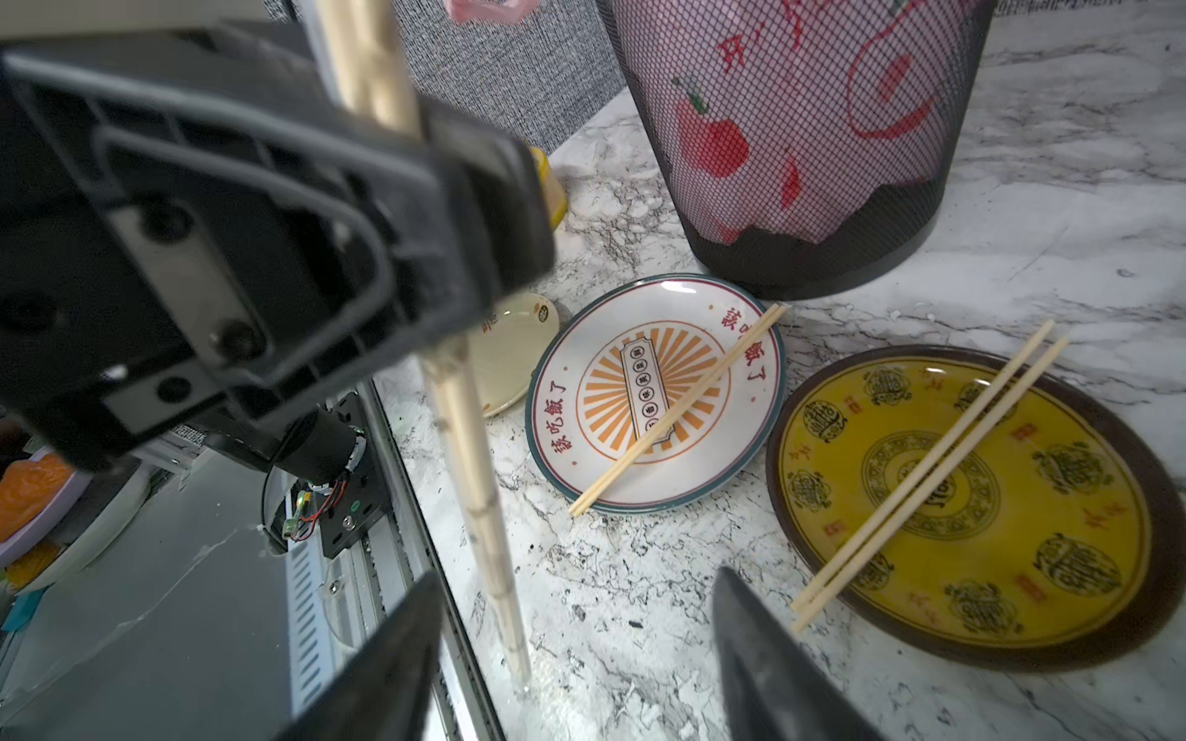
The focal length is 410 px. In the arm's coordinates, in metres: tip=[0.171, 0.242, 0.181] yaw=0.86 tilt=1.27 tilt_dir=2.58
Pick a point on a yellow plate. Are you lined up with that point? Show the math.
Yellow plate: pixel (1059, 577)
Spot straight below the gripper: (725, 703)
Offset right in the picture: about 0.149 m
Offset up in the picture: about 0.034 m
Picture right, in the arm's axes = (cos(yaw), sin(yaw)) = (cos(0.86), sin(0.86)) = (0.652, 0.758)
Picture up, in the arm's axes = (-sin(yaw), cos(yaw)) = (-0.758, 0.652)
Move = offset right * picture right + offset up * picture up = 0.149 * (0.652, 0.758) + 0.034 * (-0.758, 0.652) = (0.071, 0.135) m
Goal = tip + move = (0.171, 0.242) + (0.071, 0.135) = (0.242, 0.377) m
Distance to move = sqrt(0.071^2 + 0.135^2) = 0.153 m
Lined up (within 0.02 m)? 0.153 >= 0.02, so no
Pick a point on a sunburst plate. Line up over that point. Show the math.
Sunburst plate: pixel (564, 410)
Spot straight below the gripper: (725, 703)
Offset right in the picture: about -0.088 m
Offset up in the picture: about 0.186 m
Picture right, in the arm's axes = (cos(yaw), sin(yaw)) = (cos(0.86), sin(0.86)) = (0.652, 0.758)
Picture up, in the arm's axes = (-sin(yaw), cos(yaw)) = (-0.758, 0.652)
Move = offset right * picture right + offset up * picture up = -0.088 * (0.652, 0.758) + 0.186 * (-0.758, 0.652) = (-0.198, 0.055) m
Goal = tip + move = (0.171, 0.242) + (-0.198, 0.055) = (-0.027, 0.297) m
Distance to move = sqrt((-0.198)^2 + 0.055^2) = 0.205 m
Lined up already (within 0.02 m)? 0.205 >= 0.02, so no
